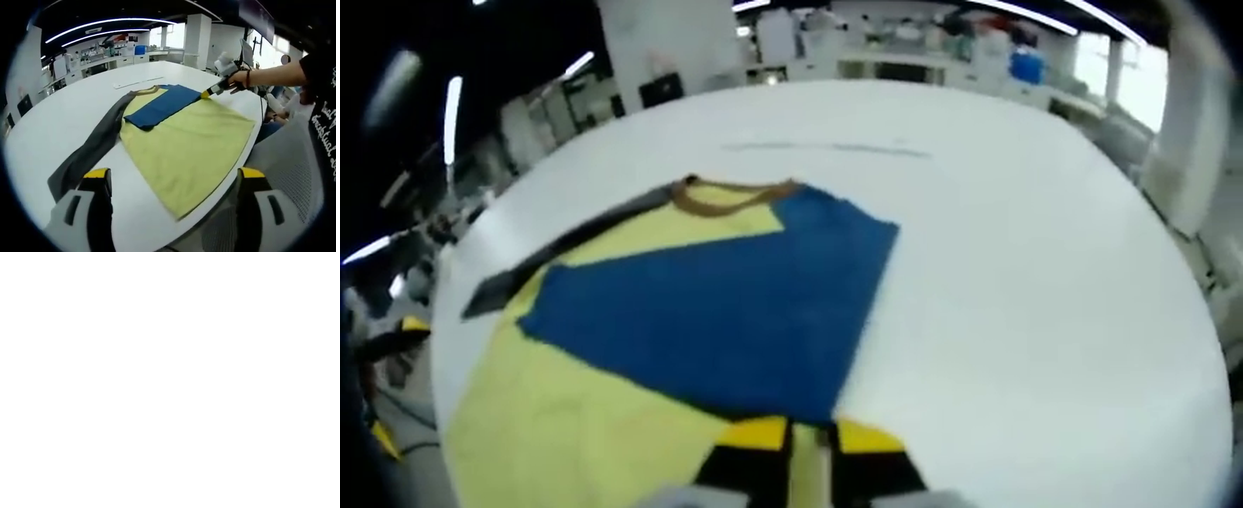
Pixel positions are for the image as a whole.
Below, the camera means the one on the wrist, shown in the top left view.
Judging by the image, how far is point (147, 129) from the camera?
0.895 feet

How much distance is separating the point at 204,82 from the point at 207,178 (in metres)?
0.57

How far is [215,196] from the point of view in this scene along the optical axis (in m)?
0.15

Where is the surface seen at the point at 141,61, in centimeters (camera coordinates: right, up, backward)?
(-73.4, 146.9, -224.6)

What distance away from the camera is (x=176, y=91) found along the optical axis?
0.46 m

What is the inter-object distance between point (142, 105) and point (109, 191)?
1.032ft

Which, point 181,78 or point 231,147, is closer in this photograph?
point 231,147

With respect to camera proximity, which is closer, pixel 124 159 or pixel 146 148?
pixel 124 159

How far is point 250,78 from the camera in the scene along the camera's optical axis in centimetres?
27.5

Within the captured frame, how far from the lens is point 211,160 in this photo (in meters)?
0.21

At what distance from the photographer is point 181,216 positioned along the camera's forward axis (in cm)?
12.8

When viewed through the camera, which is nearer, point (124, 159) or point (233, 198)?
point (233, 198)

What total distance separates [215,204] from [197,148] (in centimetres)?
12.9

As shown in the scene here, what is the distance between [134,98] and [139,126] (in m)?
0.17

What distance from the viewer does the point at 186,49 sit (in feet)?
13.33

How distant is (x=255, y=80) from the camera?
267 mm

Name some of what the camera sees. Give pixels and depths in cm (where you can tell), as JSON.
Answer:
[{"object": "garment", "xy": [194, 144], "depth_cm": 24.7}, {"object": "big white table", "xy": [63, 118]}, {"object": "thin pale strip", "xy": [138, 81], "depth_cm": 55.6}]

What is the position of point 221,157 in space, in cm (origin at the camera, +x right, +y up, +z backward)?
(10.7, -7.6, -22.0)
